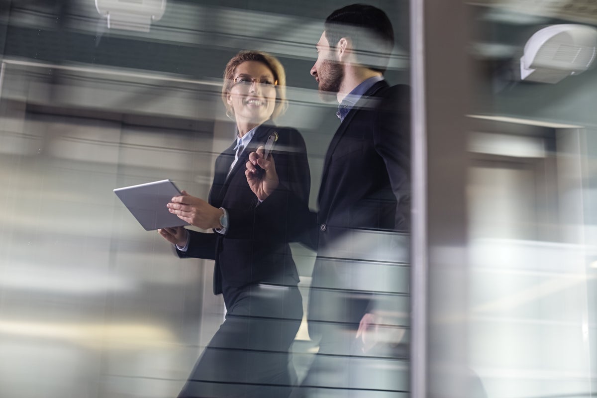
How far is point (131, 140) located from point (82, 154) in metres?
0.10

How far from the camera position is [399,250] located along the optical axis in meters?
1.16

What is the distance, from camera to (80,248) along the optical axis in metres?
1.04

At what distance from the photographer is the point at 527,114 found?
1.27 metres

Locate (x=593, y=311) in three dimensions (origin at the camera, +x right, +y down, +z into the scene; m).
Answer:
(0.70, 0.27, 1.23)

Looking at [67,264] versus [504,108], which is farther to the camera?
[504,108]

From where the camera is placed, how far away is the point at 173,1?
3.81 feet

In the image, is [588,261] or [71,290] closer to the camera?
[71,290]

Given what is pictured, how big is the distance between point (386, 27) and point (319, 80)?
21 centimetres

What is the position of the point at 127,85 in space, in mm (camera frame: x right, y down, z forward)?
(-363, -240, 1100)

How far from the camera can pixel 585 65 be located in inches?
53.1

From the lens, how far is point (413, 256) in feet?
3.71

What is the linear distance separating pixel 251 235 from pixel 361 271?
0.26m

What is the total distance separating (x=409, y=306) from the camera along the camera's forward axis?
3.72 feet

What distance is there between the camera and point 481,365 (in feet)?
3.65

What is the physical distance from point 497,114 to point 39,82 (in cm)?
102

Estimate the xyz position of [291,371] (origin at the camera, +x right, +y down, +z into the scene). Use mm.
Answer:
(-15, 370, 1115)

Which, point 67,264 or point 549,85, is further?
point 549,85

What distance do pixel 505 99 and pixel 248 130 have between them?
24.2 inches

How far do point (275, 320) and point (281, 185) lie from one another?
0.30m

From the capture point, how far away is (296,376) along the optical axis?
112 cm
